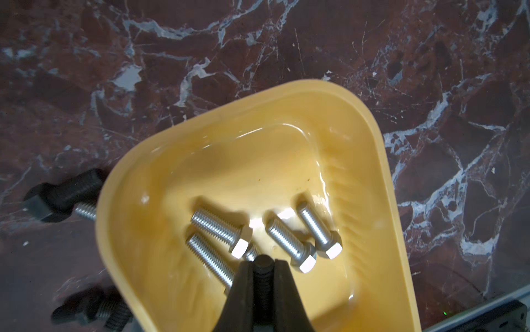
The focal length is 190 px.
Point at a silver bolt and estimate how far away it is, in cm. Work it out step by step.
Pixel: (302, 253)
Endpoints: (265, 226), (314, 264)
Apparent span = √((314 - 265)² + (264 - 226)²) = 62 px
True span ≈ 5.3 cm
Depth = focal length · true span / apparent span = 190 · 5.3 / 62 = 16.2 cm
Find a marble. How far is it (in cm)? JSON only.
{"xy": [113, 69], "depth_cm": 13.6}
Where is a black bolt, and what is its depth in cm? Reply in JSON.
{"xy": [48, 202], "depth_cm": 12.3}
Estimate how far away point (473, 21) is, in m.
0.19
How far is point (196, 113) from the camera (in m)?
0.15
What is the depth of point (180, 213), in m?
0.15
